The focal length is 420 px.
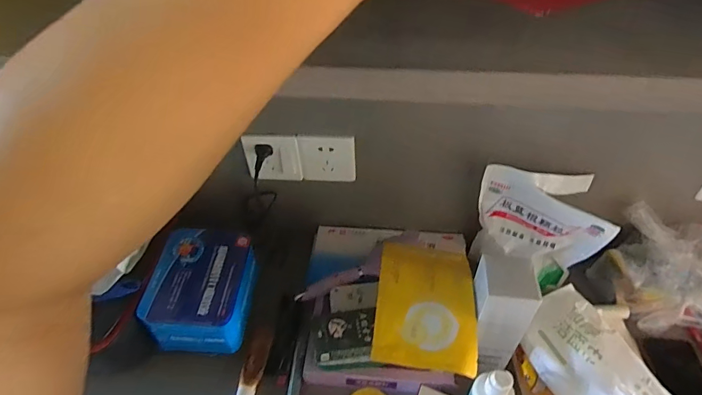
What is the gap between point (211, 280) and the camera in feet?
1.898

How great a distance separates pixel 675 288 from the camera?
2.099ft

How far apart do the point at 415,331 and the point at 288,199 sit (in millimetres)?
326

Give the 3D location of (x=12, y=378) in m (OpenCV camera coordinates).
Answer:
(-0.148, 0.079, 0.184)

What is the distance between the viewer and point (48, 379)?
19.7cm

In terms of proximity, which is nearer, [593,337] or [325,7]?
[325,7]

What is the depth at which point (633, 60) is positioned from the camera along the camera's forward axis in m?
0.209

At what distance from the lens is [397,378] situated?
60.4 centimetres

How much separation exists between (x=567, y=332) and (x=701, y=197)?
1.098 feet

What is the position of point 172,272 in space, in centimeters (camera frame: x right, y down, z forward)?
(-25.2, 10.7, 59.6)

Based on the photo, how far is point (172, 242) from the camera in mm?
626

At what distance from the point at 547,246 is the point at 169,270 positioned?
1.887ft

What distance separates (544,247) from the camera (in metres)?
0.670

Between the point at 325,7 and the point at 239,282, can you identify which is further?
the point at 239,282

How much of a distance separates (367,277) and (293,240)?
15.3 centimetres

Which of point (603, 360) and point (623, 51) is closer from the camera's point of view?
point (623, 51)

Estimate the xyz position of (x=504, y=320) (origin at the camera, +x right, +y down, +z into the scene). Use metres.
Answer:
(0.206, 0.165, 0.565)

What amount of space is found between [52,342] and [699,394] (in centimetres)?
95.9

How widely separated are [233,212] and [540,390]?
59.0 centimetres

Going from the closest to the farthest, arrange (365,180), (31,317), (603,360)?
(31,317), (603,360), (365,180)

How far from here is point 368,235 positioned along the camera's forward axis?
2.594ft

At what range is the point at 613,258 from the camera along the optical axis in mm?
712

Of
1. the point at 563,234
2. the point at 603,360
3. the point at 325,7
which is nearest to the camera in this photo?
the point at 325,7
